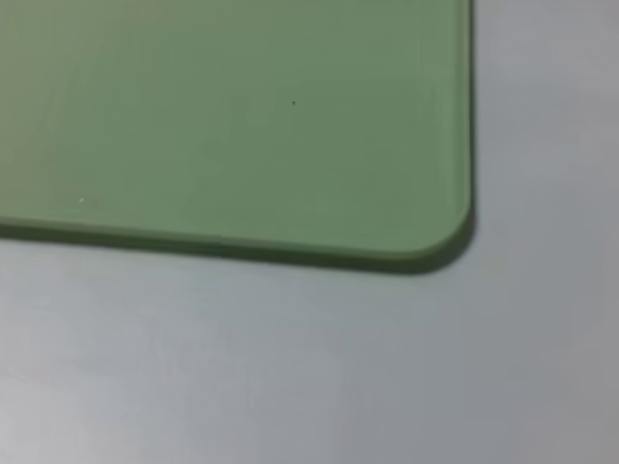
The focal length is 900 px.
Would the spot at pixel (187, 318) be more than 700 mm from the camera in this shot?
nope
Is the tray at pixel (212, 44) or is the spot at pixel (407, 288) the farther one from the camera?
the tray at pixel (212, 44)
i need the depth for the spot at pixel (548, 239)
Measure in millimetres.
397 mm
Need depth of the spot at pixel (299, 124) from the camera. Measure in millimetres.
423 mm
The spot at pixel (422, 451) or the spot at pixel (158, 38), farther from camera?
the spot at pixel (158, 38)
What distance is the spot at pixel (139, 9) from the camera at? Measure in millimetres.
456 mm
Distance from the tray at pixel (212, 44) to the spot at pixel (299, 124)? Measure in millimetres.
65 mm
